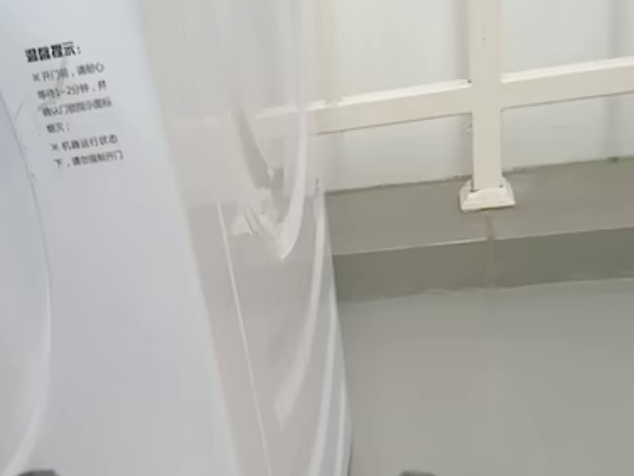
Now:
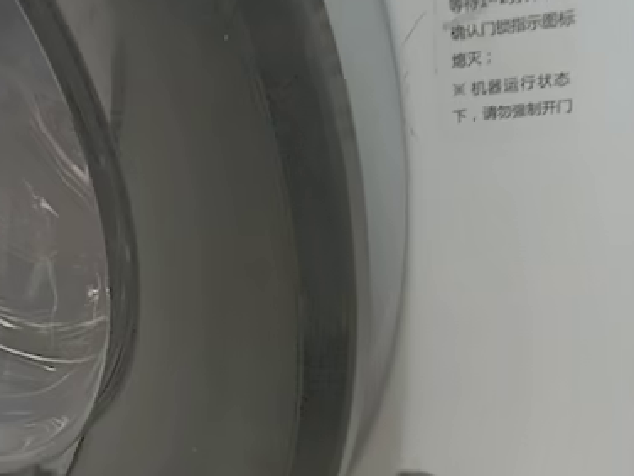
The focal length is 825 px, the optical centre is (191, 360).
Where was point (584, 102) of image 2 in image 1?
[128, 152]
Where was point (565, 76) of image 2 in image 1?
[114, 137]
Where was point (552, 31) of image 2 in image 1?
[100, 110]
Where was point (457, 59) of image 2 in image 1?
[49, 128]
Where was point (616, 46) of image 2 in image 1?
[138, 117]
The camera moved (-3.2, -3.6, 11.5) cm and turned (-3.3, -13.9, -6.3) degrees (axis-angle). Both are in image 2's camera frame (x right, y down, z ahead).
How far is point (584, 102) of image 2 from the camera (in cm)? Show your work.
In image 1: (128, 152)
Lens distortion: small
Without the rotation = (128, 152) rotated by (3.3, 13.9, 6.3) degrees = (357, 102)
Parallax in x = 357 - 584 = -227 px
Pixels from centre = 357 - 191 = 166 px
Depth = (focal length * move right - pixels from centre * move ahead) / parallax = (825 * (-3.2) - 166 * 11.5) / (-227) = (-2640 - 1909) / (-227) = -4549 / (-227) = 20.0 cm
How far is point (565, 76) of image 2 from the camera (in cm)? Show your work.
In image 1: (114, 137)
Lens distortion: small
Without the rotation = (114, 137) rotated by (3.3, 13.9, 6.3) degrees = (344, 86)
Parallax in x = 344 - 565 = -221 px
Pixels from centre = 344 - 191 = 153 px
Depth = (focal length * move right - pixels from centre * move ahead) / parallax = (825 * (-3.2) - 153 * 11.5) / (-221) = (-2640 - 1759.5) / (-221) = -4399.5 / (-221) = 19.9 cm
